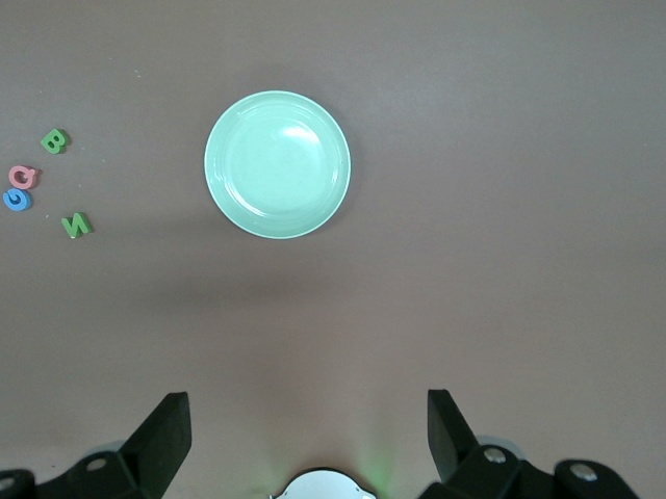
estimated width of the green plate = 19.7 centimetres
the green plate distance to camera = 56.7 centimetres
